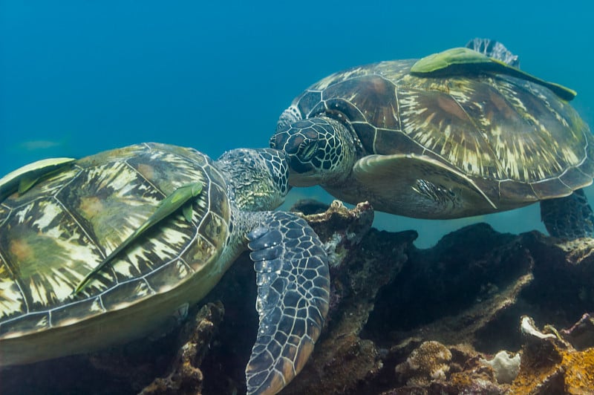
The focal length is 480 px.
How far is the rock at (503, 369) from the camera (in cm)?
91.2
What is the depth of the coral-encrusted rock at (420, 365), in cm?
93.0
